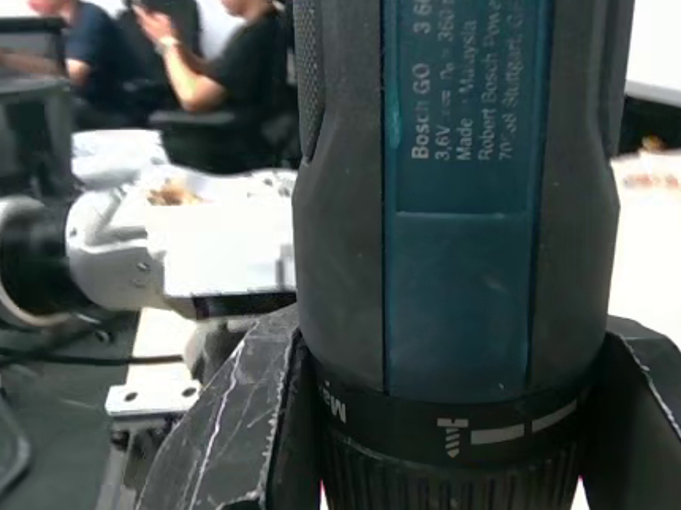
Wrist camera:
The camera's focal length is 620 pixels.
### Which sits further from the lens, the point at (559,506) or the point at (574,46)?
point at (559,506)

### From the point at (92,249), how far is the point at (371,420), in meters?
0.252

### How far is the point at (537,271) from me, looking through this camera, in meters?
0.062

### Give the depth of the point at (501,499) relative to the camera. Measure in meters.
0.073

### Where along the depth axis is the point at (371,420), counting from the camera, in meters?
0.071

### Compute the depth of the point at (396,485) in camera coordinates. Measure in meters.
0.074

